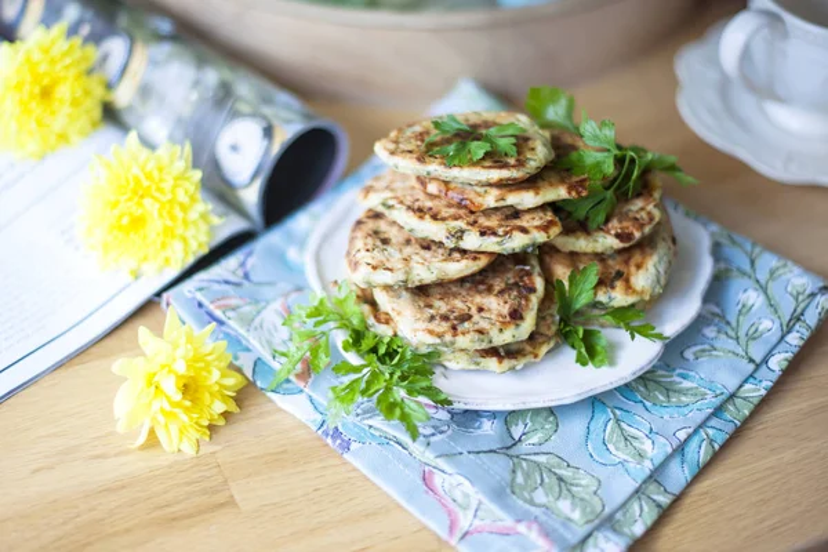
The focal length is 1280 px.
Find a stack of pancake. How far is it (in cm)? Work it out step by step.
Pixel: (493, 244)
Endpoints: (349, 247), (672, 242)
Span in the image = √((672 − 349)² + (247 − 242)²) = 323 px
Real span ≈ 16.1 cm
Distance = focal length × real span ÷ span in the image = 1280 × 16.1 ÷ 323 = 63.8 cm
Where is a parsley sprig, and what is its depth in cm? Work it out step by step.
Pixel: (377, 366)
Endpoints: (287, 316), (446, 405)
Span in the image = √((446 − 287)² + (405 − 316)²) = 182 px
Real span ≈ 8.9 cm
Distance = focal length × real span ÷ span in the image = 1280 × 8.9 ÷ 182 = 62.6 cm
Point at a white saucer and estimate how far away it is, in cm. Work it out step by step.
Pixel: (559, 360)
Endpoints: (311, 283), (689, 324)
Span in the image = √((689 − 311)² + (324 − 283)²) = 380 px
Real span ≈ 19.2 cm
Distance = focal length × real span ÷ span in the image = 1280 × 19.2 ÷ 380 = 64.7 cm
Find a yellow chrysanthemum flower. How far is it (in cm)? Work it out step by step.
Pixel: (175, 387)
Endpoints: (140, 445), (213, 324)
Span in the image = √((213 − 140)² + (445 − 324)²) = 141 px
Real span ≈ 6.9 cm
Distance = focal length × real span ÷ span in the image = 1280 × 6.9 ÷ 141 = 62.6 cm
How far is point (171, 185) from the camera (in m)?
0.702
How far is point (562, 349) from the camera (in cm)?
65.0
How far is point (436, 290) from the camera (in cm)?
64.2
